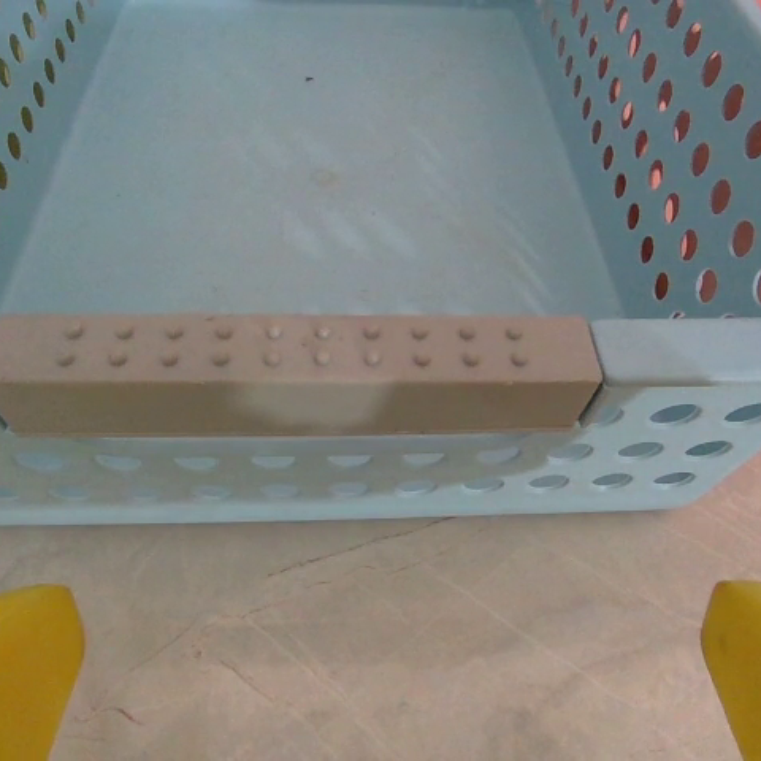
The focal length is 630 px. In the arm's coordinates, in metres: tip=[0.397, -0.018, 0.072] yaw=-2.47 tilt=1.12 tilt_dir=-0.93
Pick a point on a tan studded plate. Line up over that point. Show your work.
Tan studded plate: pixel (286, 373)
Spot straight below the gripper: (372, 694)
Offset right in the image ~ -0.016 m
Offset up in the image ~ 0.024 m
Image right, in the arm's axes = (cos(yaw), sin(yaw)) = (cos(-2.47), sin(-2.47)) = (-0.783, -0.622)
Image up, in the arm's axes = (-sin(yaw), cos(yaw)) = (0.622, -0.783)
Move = offset right * image right + offset up * image up = -0.016 * (-0.783, -0.622) + 0.024 * (0.622, -0.783) = (0.027, -0.009) m
New position = tip + move = (0.397, -0.018) + (0.027, -0.009) = (0.424, -0.027) m
Length of the move = sqrt(0.027**2 + (-0.009)**2) = 0.028 m
Lined up before the move (within 0.02 m)? 0.028 >= 0.02, so no
